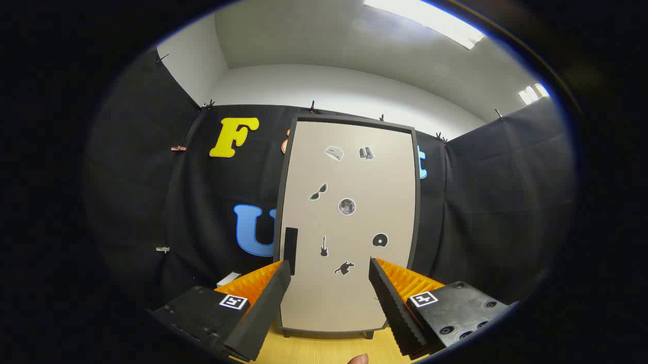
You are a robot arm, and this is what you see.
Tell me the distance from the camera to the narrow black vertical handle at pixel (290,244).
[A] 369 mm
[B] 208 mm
[A] 369 mm
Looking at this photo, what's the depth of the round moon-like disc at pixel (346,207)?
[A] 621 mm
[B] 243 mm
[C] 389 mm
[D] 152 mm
[C] 389 mm
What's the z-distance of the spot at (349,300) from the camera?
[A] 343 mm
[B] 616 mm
[A] 343 mm
